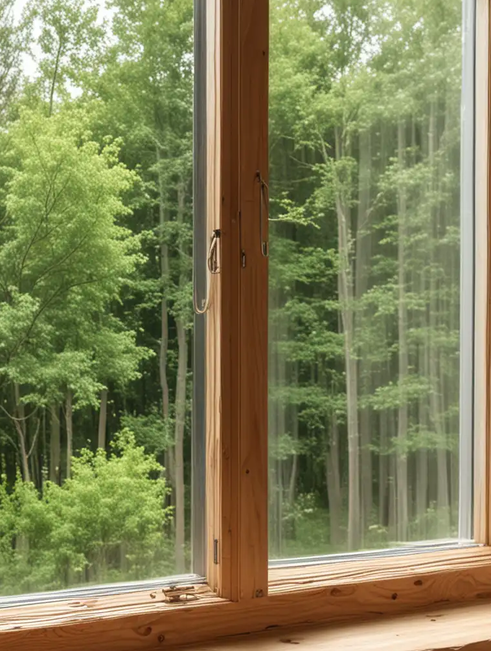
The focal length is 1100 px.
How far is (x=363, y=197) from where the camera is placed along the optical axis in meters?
2.55

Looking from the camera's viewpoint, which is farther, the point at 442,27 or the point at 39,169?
the point at 442,27

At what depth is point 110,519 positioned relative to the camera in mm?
2270

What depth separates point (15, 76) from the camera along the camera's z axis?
2.14 metres

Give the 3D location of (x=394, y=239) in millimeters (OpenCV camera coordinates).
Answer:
(351, -203, 2603)

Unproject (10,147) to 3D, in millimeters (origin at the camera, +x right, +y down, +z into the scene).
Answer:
(-462, -351, 2136)

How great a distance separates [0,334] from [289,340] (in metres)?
0.66

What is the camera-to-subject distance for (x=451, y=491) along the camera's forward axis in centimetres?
271

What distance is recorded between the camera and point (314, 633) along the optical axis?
7.82 ft

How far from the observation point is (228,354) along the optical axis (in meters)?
2.31

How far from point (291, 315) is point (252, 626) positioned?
0.67 meters

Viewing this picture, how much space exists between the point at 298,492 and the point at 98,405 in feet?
1.74

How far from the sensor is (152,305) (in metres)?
2.29

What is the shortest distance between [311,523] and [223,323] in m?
0.54

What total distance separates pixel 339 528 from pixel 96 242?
2.90 ft

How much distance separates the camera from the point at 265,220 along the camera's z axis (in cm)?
236

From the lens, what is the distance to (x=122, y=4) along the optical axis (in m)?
2.23

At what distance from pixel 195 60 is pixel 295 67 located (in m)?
0.25

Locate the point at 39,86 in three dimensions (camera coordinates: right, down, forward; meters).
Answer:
(-0.41, -0.48, 2.16)

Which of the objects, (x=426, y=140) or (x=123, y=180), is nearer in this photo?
(x=123, y=180)

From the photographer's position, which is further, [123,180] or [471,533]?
[471,533]
